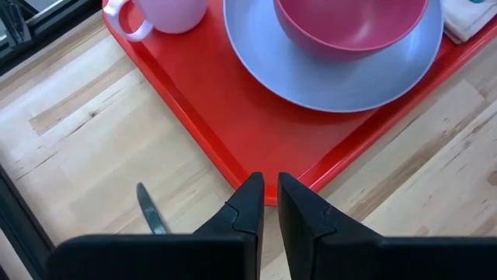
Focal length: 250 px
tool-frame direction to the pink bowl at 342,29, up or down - Up.
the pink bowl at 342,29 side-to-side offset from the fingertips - Right by 9.8 cm.
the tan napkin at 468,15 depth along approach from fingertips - 24.4 cm.
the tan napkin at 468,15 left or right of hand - Right.
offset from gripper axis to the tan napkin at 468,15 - Right by 25.6 cm; up by 9.7 cm.
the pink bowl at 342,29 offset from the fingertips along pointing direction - 22.7 cm.
